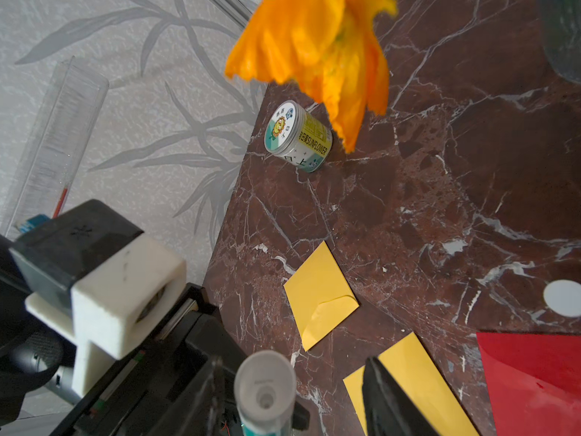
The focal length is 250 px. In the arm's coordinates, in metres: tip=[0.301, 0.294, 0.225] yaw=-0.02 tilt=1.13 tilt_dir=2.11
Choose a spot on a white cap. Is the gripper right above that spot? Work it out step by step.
White cap: at (568, 297)
Where the gripper would land: (294, 366)
Offset right in the image ~ 0.074 m
Offset up in the image ~ 0.035 m
Image right, in the arm's axes = (cos(yaw), sin(yaw)) = (cos(-0.02), sin(-0.02)) = (1.000, -0.020)
Image up, in the arm's axes = (-sin(yaw), cos(yaw)) = (0.020, 1.000)
Move = offset right * image right + offset up * image up = 0.074 * (1.000, -0.020) + 0.035 * (0.020, 1.000) = (0.075, 0.034) m
New position = tip + move = (0.301, 0.294) + (0.075, 0.034) = (0.376, 0.328) m
Distance to move = sqrt(0.075**2 + 0.034**2) = 0.082 m
Lined up (within 0.02 m)? 0.082 >= 0.02, so no
